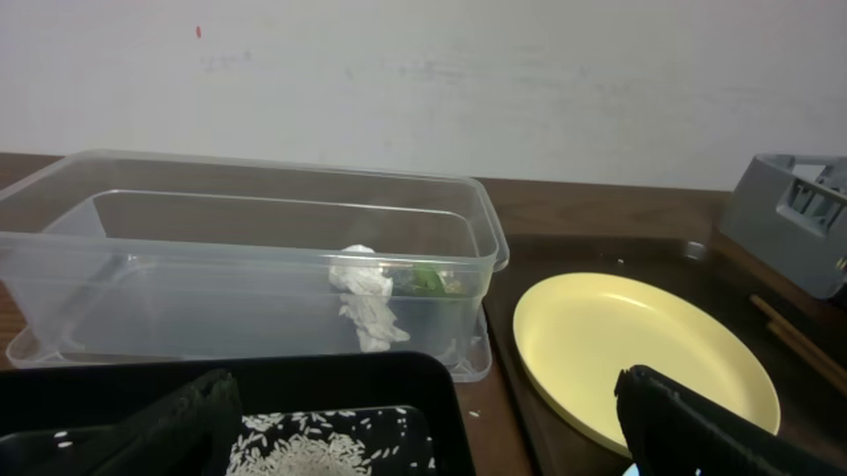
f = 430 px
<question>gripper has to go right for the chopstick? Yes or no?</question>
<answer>Yes</answer>
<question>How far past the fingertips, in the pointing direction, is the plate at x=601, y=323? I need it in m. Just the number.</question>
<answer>0.226</answer>
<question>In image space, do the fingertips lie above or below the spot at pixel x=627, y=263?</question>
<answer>Below</answer>
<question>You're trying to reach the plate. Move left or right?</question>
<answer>right</answer>
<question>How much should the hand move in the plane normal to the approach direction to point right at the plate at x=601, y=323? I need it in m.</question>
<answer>right by 0.149 and down by 0.154</answer>
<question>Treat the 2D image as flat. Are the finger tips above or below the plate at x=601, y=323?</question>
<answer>Below</answer>
